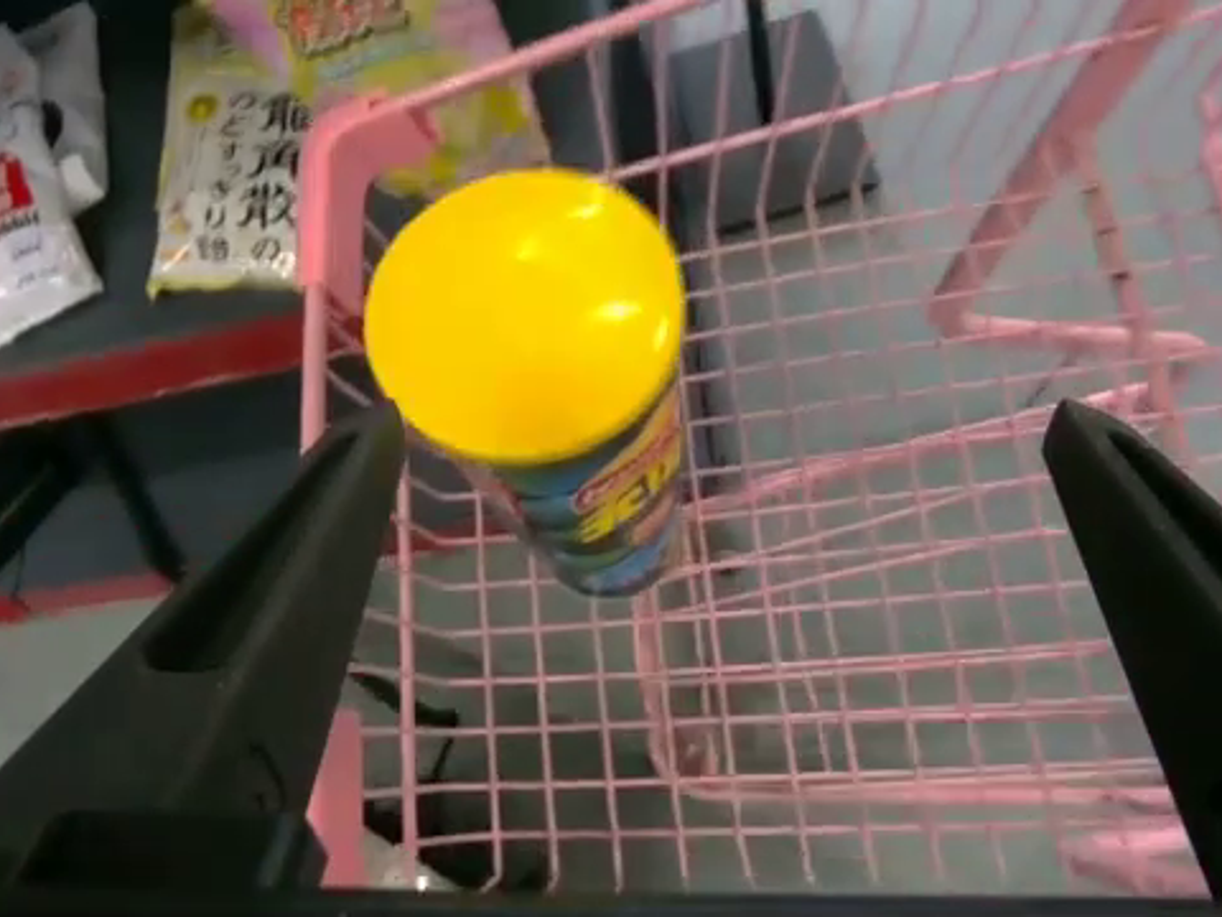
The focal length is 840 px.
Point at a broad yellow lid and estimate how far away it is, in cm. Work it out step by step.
Position in the image: (525, 284)
Edge pixels: (365, 315), (683, 315)
Size in pixels = 683 - 365 = 318 px
True size: about 6.8 cm
Depth = focal length * true size / size in pixels = 840 * 6.8 / 318 = 18.0 cm
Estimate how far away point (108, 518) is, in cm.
103.1
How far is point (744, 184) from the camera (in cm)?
112.5
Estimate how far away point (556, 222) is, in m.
0.181
